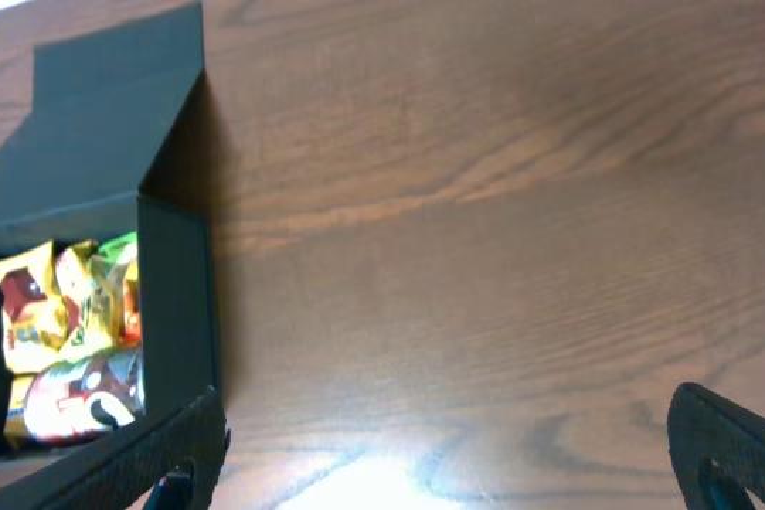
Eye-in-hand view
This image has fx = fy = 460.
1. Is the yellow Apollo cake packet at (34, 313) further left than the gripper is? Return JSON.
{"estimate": true}
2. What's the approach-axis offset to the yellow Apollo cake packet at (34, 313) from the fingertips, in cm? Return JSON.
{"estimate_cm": 25.5}
